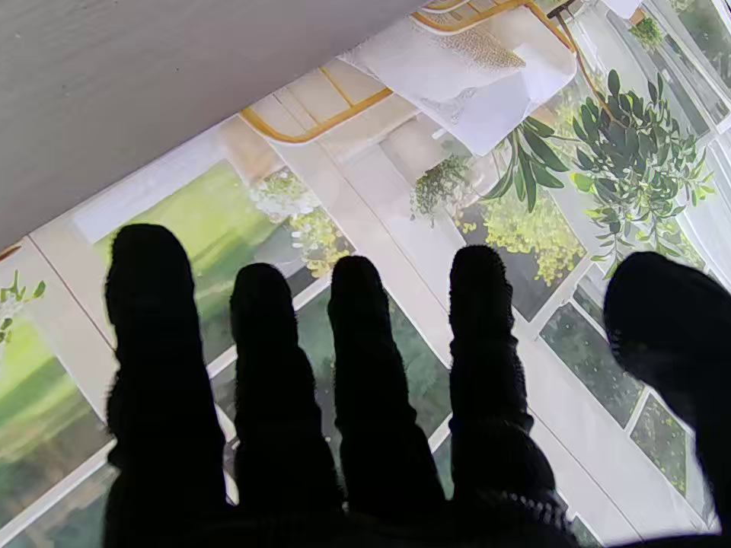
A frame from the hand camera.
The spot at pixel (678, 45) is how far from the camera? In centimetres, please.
93.0 centimetres.

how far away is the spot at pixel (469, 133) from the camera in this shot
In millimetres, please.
592 millimetres.

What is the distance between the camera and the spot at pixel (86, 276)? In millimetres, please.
416 millimetres.

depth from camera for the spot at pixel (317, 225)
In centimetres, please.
48.5 centimetres.

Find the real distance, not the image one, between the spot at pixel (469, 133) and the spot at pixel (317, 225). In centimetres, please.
27.1 centimetres.

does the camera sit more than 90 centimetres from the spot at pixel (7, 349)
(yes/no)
No.

